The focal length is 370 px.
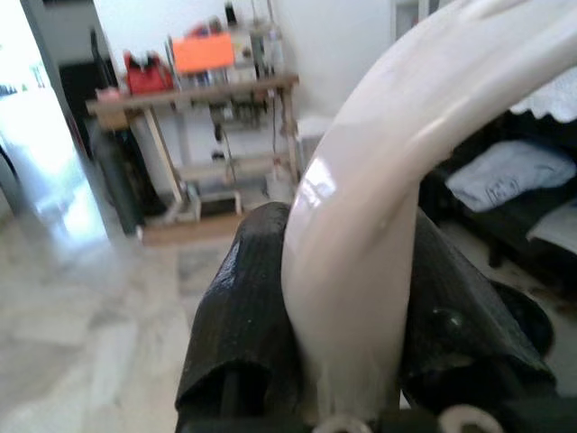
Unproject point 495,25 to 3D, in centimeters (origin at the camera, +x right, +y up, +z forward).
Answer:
(3.9, 3.5, 6.9)

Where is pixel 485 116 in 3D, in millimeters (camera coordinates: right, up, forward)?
(39, 19, 73)

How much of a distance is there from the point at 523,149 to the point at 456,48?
98.9cm

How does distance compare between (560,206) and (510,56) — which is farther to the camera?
(560,206)

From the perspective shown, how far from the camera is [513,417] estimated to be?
72mm

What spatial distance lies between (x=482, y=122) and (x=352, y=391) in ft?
0.194

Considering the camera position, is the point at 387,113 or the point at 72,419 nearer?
the point at 387,113

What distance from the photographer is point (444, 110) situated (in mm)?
73

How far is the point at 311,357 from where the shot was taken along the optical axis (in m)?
0.067

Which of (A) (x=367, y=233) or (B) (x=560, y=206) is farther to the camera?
(B) (x=560, y=206)

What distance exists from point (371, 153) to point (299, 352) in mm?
44

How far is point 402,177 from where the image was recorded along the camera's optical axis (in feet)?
0.255

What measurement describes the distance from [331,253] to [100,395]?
1223 millimetres

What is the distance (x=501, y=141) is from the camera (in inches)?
38.18

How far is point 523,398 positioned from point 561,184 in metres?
0.974

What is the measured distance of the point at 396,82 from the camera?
0.081m

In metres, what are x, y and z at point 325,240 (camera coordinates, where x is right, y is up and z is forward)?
(0.008, -0.007, 0.081)

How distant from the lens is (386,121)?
0.080 m

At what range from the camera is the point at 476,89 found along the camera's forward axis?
0.069 m

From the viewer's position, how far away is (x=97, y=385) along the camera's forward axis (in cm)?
107.9
